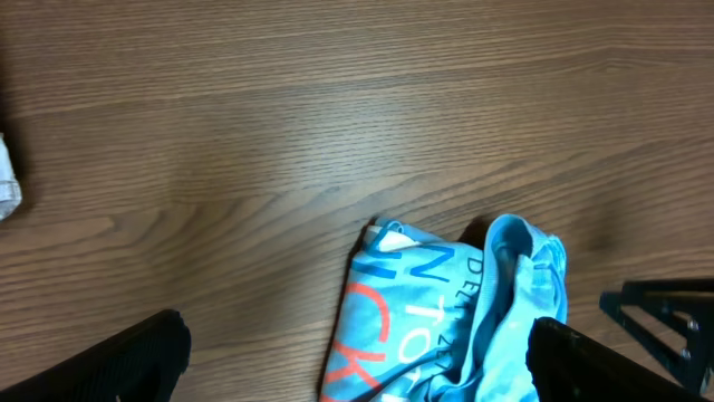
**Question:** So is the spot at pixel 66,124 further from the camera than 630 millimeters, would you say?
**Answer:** No

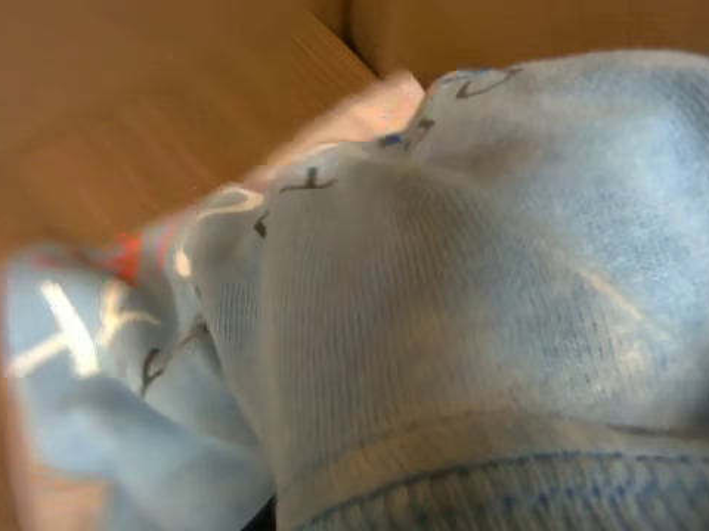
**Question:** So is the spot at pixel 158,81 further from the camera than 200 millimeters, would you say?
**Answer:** Yes

